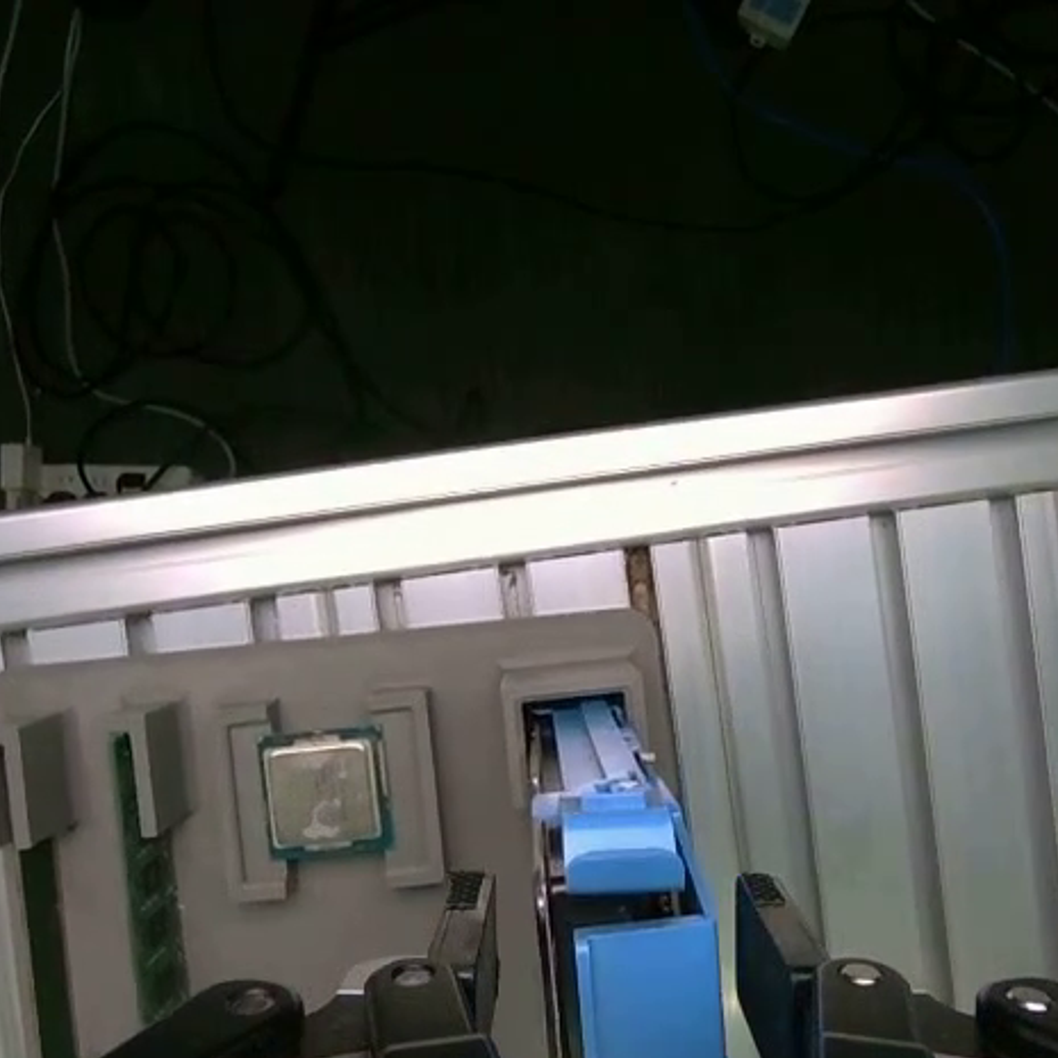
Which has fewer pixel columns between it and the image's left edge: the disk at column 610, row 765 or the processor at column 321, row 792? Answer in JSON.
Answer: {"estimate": "the processor"}
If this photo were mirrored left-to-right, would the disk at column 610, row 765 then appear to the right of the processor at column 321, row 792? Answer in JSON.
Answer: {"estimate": "no"}
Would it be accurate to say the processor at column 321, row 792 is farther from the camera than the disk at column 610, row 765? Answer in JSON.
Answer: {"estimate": "yes"}
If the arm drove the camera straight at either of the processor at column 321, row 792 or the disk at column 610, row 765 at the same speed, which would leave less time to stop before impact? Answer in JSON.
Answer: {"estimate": "the disk"}
